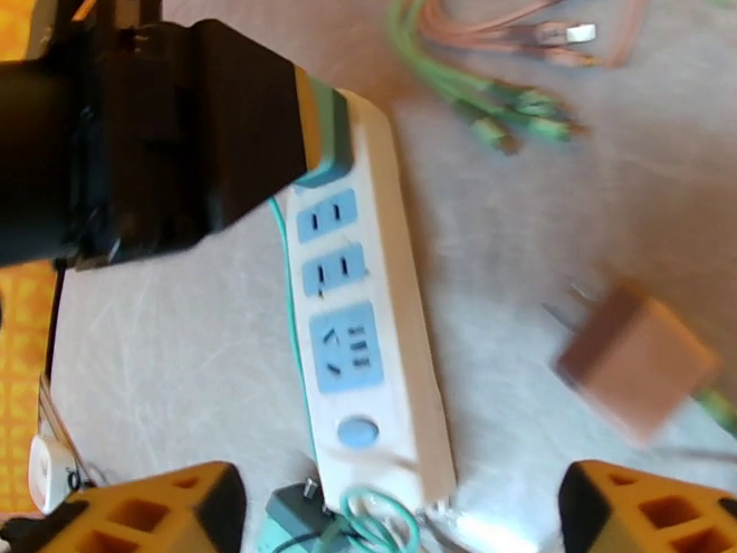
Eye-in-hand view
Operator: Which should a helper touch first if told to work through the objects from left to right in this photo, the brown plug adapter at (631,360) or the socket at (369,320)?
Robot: The socket
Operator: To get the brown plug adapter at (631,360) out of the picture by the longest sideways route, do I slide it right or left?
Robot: Left
